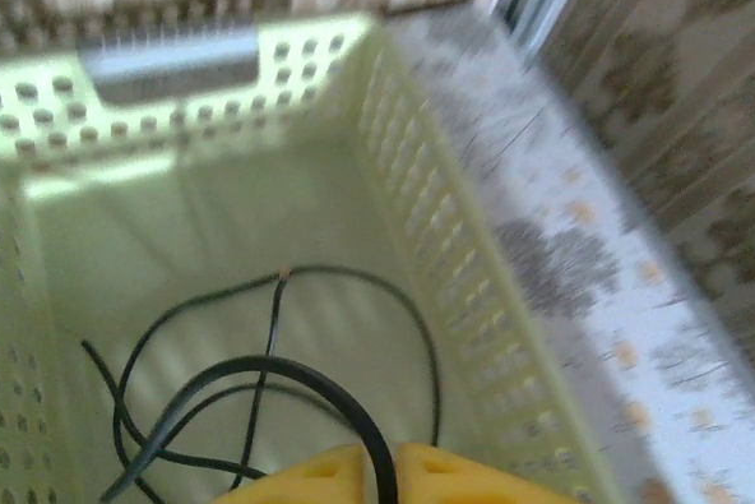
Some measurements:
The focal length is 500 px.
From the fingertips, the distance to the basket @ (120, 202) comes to 9.7 inches.
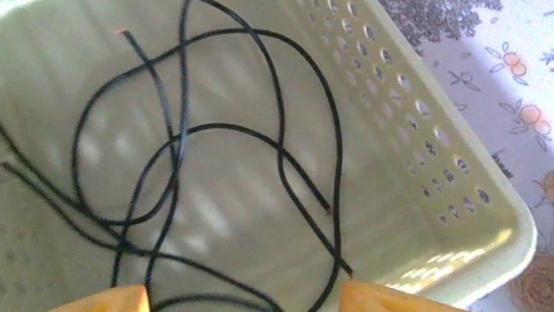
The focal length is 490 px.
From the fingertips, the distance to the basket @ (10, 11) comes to 11.9 inches.
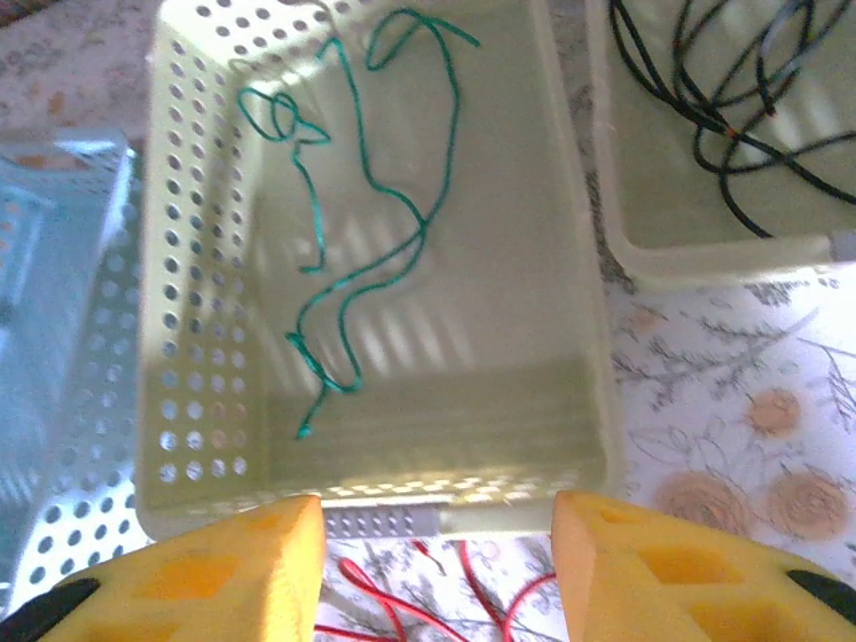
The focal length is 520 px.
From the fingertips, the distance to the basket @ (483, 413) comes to 6.9 inches.
